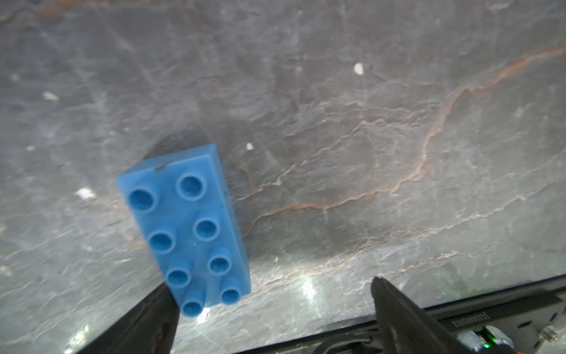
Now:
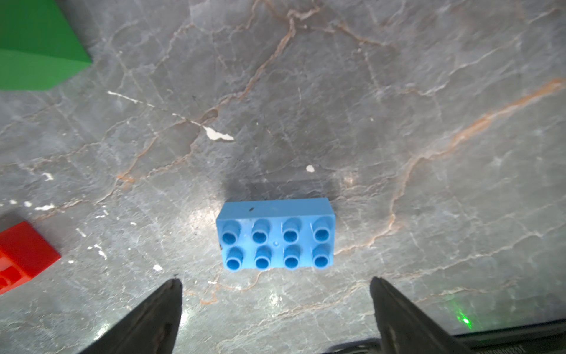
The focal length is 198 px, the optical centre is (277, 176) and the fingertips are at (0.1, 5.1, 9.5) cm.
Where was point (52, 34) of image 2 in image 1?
out of view
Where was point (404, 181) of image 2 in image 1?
[445, 114]
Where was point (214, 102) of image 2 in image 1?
out of view
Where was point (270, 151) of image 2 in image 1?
[318, 24]
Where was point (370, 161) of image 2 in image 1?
[421, 78]
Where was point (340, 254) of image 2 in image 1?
[360, 200]
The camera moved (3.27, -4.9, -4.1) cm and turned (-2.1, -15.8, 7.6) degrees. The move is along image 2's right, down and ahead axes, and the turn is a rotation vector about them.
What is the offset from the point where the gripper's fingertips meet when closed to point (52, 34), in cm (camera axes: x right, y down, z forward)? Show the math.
Match in image 1: out of view, so can't triangulate
Depth by eye: about 8.4 cm
Right of the camera: about -9.6 cm
Down from the camera: about -5.6 cm
Offset = (right, down, depth) - fingertips = (-9.6, -5.6, 8.4) - (0.1, 5.1, 9.5) = (-9.7, -10.7, -1.1) cm
If I closed now, would that point be between the fingertips? no
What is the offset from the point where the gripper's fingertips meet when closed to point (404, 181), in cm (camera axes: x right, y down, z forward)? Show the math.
Match in image 1: (445, 114)
Lens distortion: small
Corrected for the turn = (445, 114) rotated by (2.1, 15.8, -7.6) degrees = (560, 47)
Disparity in x = 560 - 404 = 156 px
Pixels from centre = 560 - 277 = 283 px
Depth = (focal length * move right - pixels from centre * move ahead) / disparity = (198 * 3.27 - 283 * (-4.1)) / 156 = (647.46 - (-1160.3)) / 156 = 1807.76 / 156 = 11.6 cm
Right of the camera = (x - centre x) * depth / focal length = (404 - 277) * 11.6 / 198 = 7.4 cm
Down from the camera = (y - centre y) * depth / focal length = (181 - 176) * 11.6 / 198 = 0.3 cm
Offset = (right, down, depth) - fingertips = (7.4, 0.3, 11.6) - (0.1, 5.1, 9.5) = (7.3, -4.8, 2.1) cm
If I closed now, would that point be between the fingertips? no
